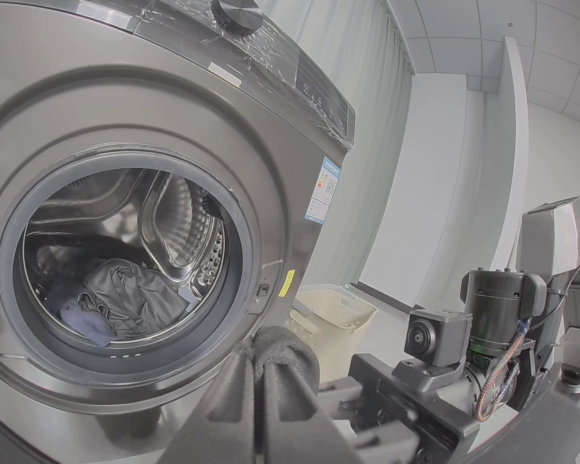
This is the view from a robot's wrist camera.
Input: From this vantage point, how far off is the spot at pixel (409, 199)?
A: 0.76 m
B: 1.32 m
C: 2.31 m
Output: C
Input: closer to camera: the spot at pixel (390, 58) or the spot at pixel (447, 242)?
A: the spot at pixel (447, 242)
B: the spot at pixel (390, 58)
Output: B
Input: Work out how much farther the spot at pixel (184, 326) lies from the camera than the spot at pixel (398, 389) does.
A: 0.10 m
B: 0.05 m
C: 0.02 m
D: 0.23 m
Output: D
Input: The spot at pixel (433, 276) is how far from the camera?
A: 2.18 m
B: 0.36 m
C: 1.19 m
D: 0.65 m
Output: A
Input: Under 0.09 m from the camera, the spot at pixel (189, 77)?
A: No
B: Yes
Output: A
